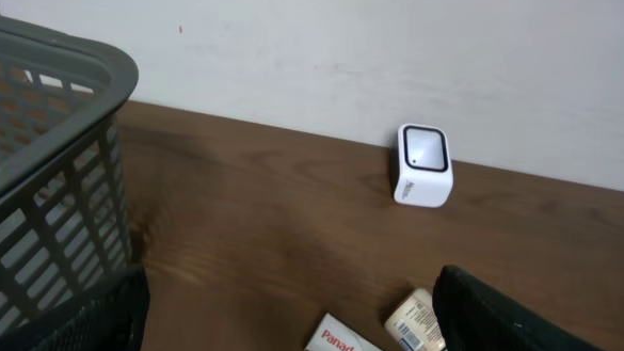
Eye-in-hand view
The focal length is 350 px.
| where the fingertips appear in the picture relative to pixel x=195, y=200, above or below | Below |
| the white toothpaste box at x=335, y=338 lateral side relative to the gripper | Right |
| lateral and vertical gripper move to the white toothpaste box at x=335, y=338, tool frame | Right: 52 millimeters; down: 274 millimeters |
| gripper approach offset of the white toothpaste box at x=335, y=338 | 187 millimeters |
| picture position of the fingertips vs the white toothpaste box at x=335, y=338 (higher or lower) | Higher |
